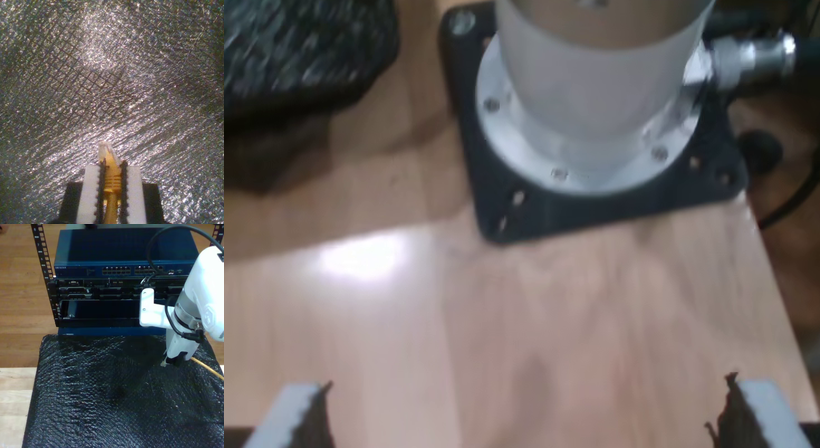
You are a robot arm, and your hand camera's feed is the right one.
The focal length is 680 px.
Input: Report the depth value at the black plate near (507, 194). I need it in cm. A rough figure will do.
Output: I'd estimate 36 centimeters.
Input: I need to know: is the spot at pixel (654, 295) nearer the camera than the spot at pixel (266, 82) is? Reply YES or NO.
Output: NO.
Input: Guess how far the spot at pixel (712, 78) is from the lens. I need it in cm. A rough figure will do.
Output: I'd say 34 centimeters.
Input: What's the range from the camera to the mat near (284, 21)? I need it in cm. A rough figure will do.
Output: About 29 centimeters from the camera.
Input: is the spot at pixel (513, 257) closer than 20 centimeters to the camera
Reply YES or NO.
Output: NO.
